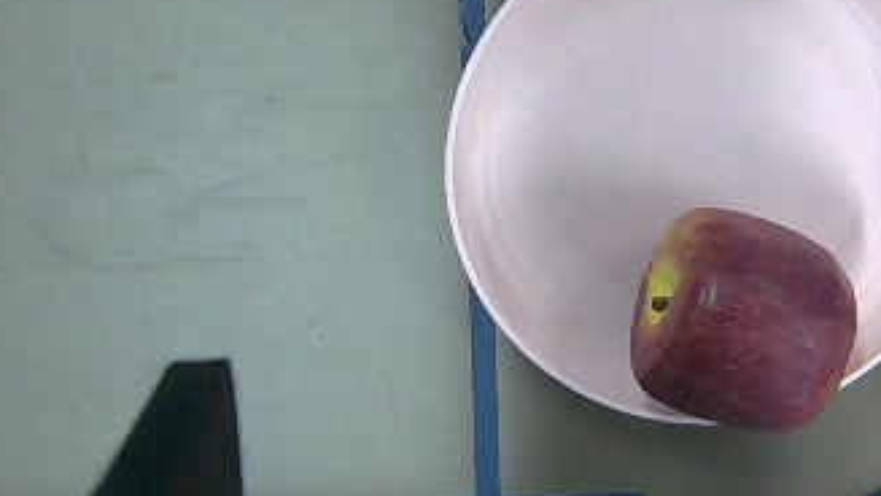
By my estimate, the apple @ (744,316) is 0.416 meters from the camera.
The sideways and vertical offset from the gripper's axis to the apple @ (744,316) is 0.056 meters to the right and 0.090 meters down.
